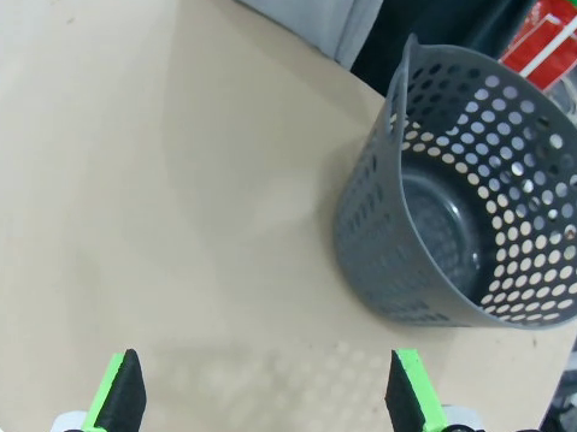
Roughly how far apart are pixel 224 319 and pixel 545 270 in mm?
344

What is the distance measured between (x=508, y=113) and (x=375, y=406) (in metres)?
0.337

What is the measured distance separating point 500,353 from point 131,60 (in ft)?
1.948

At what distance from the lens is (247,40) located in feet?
1.821

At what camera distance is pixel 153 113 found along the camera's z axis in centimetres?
48.8

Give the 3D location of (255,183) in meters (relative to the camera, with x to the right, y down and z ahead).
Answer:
(-0.036, -0.037, 0.488)

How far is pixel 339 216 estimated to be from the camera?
45.7cm

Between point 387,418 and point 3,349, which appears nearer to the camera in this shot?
point 3,349

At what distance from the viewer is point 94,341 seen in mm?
391

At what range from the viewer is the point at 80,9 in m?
0.516

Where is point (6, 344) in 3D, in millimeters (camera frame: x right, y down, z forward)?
(-286, 128, 366)

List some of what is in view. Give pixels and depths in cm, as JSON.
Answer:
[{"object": "black basket", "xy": [370, 241], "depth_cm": 37.0}]

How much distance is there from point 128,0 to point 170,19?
7.5cm

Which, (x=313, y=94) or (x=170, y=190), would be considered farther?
(x=313, y=94)

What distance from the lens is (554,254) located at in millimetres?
410

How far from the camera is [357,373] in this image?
444mm

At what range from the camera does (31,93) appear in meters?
0.460

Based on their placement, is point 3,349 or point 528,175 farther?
point 528,175
